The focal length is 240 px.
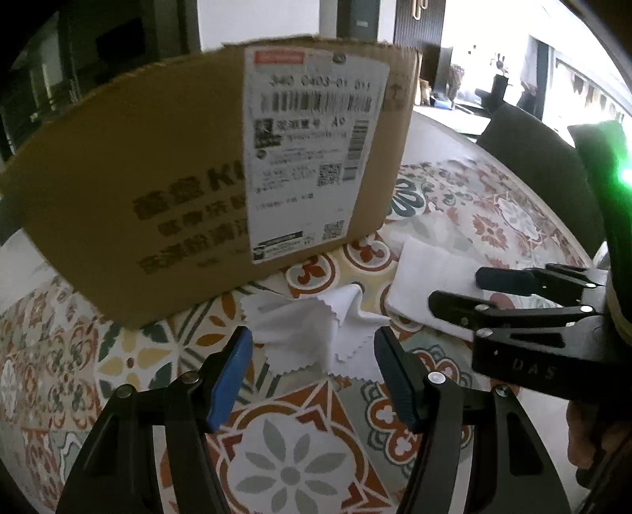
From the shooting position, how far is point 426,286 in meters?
0.17

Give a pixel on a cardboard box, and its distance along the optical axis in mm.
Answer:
(198, 190), 99 mm

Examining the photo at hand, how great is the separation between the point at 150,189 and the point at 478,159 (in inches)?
18.98

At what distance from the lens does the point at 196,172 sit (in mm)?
92

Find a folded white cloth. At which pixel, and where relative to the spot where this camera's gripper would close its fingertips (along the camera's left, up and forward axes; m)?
[427, 277], offset (-0.090, 0.028, 0.046)

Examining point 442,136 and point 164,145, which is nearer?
point 164,145

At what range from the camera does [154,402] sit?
0.06 meters

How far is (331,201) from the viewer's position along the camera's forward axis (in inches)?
5.86

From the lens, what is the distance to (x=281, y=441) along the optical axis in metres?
0.11

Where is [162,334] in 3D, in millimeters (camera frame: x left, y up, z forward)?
(110, -48, 149)

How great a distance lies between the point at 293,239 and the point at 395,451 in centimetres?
15.0

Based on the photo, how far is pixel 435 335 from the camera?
0.15 meters

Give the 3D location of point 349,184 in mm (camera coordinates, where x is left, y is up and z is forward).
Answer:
(-22, 53, 144)

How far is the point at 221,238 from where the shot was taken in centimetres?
12.8

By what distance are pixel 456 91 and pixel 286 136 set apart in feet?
9.60

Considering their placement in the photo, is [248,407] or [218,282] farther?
[218,282]

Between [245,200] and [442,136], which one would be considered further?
[442,136]

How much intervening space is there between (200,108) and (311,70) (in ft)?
0.16

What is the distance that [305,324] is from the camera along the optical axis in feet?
0.45
